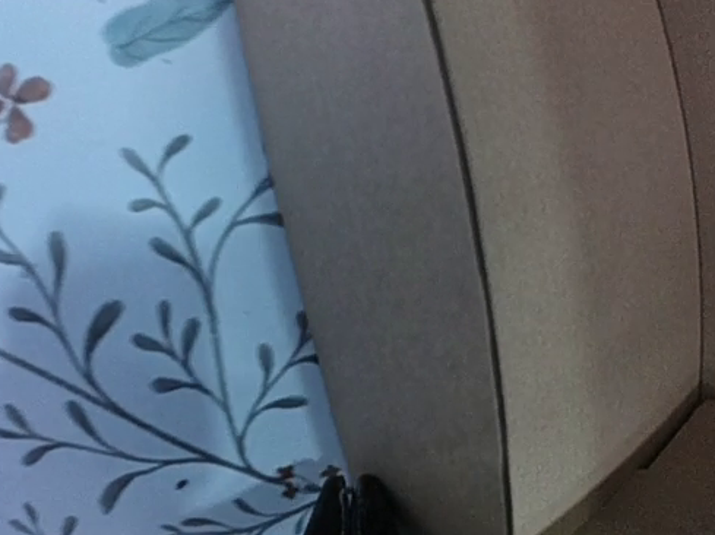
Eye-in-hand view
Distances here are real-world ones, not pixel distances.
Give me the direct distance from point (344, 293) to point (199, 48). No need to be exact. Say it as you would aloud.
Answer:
Fifty-five millimetres.
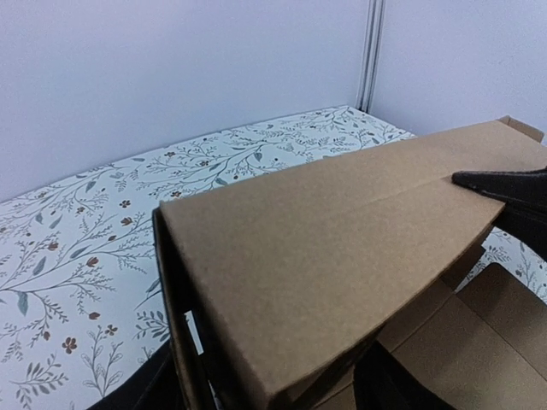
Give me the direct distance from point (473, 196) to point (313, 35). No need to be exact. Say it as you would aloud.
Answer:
Six hundred ten millimetres.
